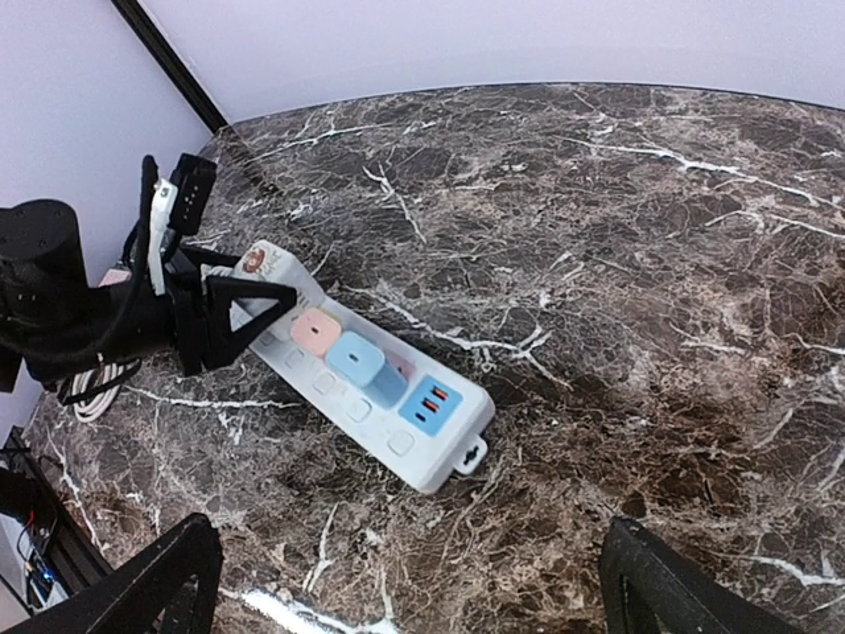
| the blue charger at column 353, row 357 len | 57 millimeters |
| the blue charger at column 353, row 357 est. width | 27 millimeters |
